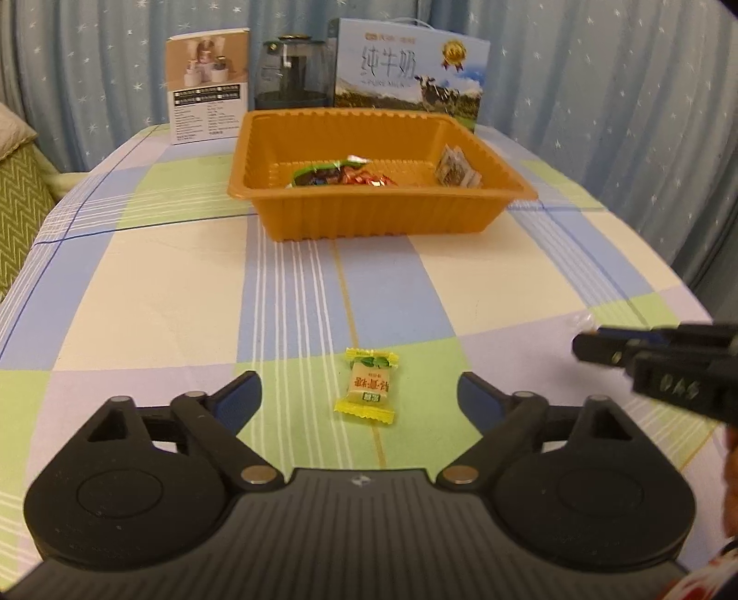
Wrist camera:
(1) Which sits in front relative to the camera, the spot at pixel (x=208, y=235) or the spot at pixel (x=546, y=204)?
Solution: The closer one is the spot at pixel (x=208, y=235).
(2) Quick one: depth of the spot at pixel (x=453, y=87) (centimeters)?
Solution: It's 52.2 centimetres away.
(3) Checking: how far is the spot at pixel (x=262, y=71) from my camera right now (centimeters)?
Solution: About 44.3 centimetres.
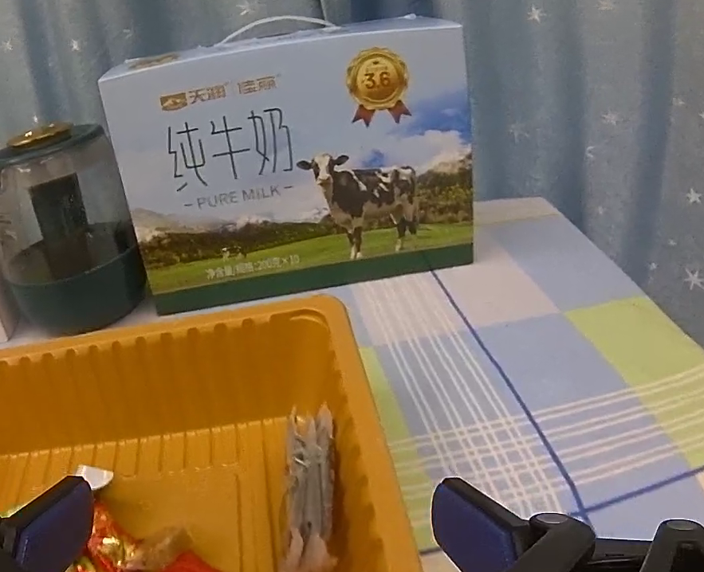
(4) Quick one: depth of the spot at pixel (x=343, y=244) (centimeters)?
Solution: It's 48.3 centimetres away.
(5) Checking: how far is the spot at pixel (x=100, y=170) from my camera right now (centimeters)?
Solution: About 43.0 centimetres.
